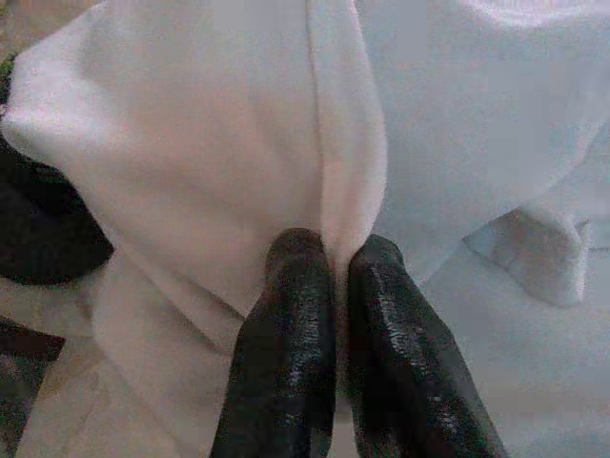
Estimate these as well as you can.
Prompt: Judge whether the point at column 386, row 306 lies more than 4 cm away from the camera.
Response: Yes.

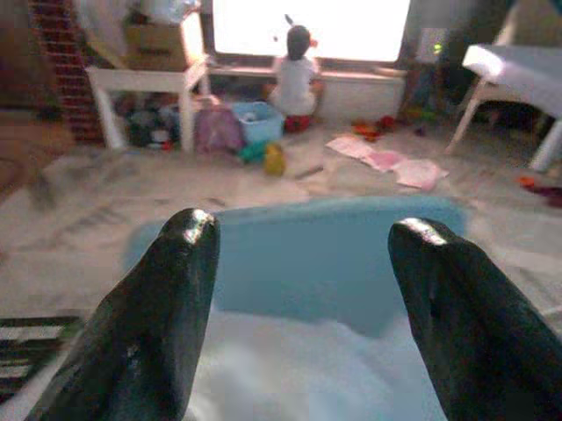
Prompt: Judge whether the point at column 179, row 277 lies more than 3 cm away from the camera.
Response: Yes.

